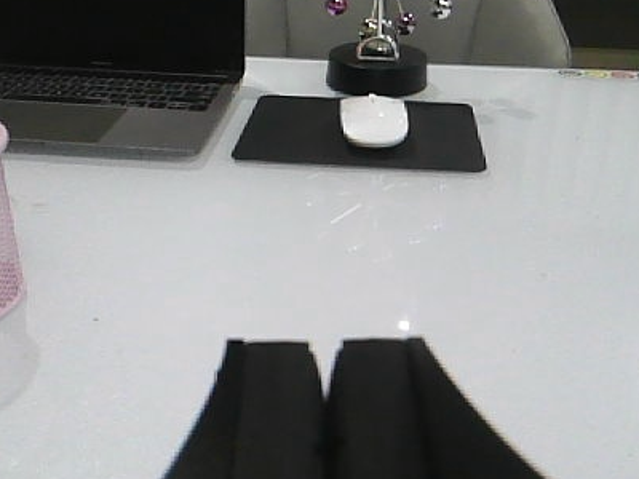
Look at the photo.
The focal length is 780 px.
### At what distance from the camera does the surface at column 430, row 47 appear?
Approx. 40.3 inches.

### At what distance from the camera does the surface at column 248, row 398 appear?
Approx. 4.0 inches.

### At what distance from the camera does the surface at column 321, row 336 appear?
Approx. 17.2 inches.

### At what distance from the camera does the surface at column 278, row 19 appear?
Approx. 40.9 inches.

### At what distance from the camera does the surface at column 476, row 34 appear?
Approx. 39.2 inches.

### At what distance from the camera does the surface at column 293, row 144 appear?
Approx. 26.2 inches.

